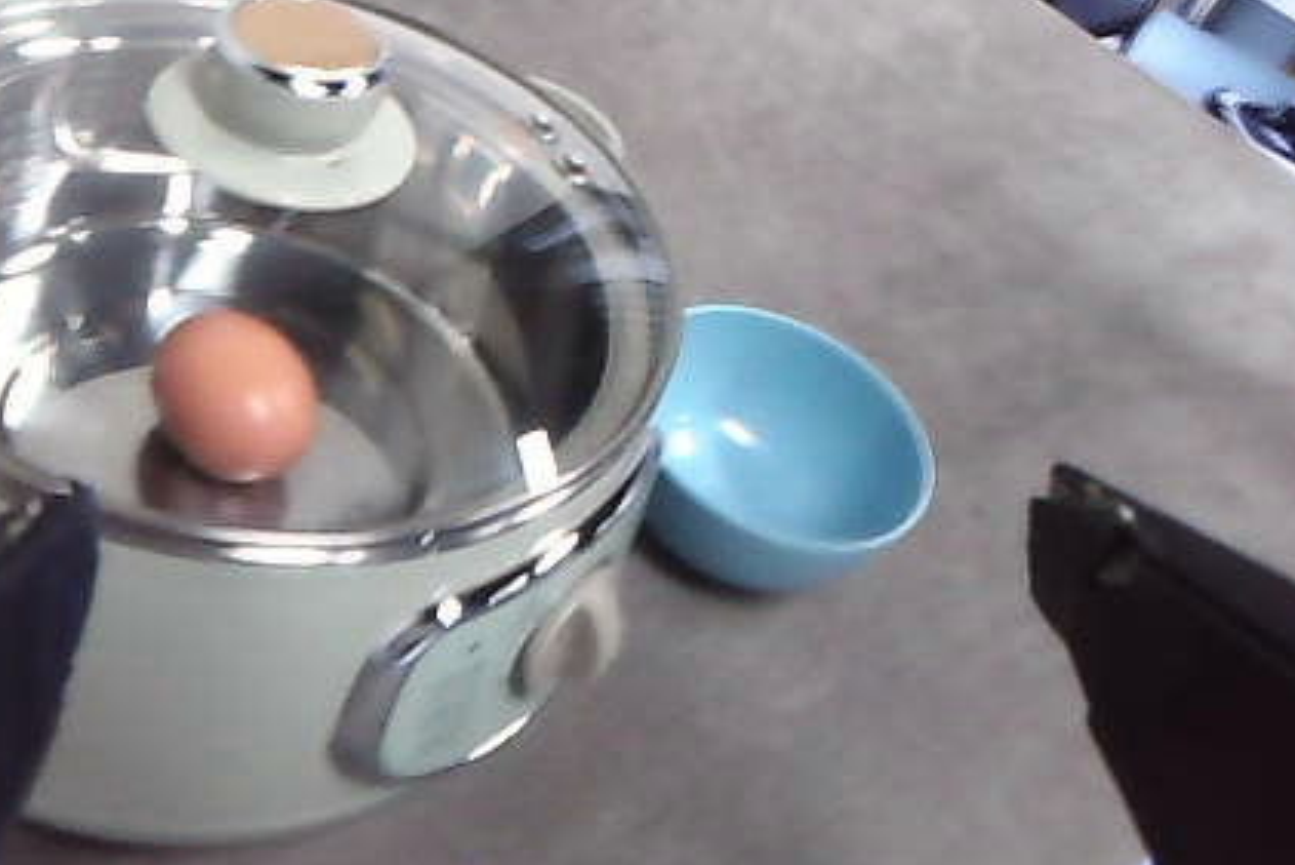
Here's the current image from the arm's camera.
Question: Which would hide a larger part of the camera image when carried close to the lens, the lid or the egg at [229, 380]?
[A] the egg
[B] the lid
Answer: B

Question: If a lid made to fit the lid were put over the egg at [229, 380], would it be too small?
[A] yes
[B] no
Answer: B

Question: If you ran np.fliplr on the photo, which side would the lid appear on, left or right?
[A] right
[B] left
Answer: A

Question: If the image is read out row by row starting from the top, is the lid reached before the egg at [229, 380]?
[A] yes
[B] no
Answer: A

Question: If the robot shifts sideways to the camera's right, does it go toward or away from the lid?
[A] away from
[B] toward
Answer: A

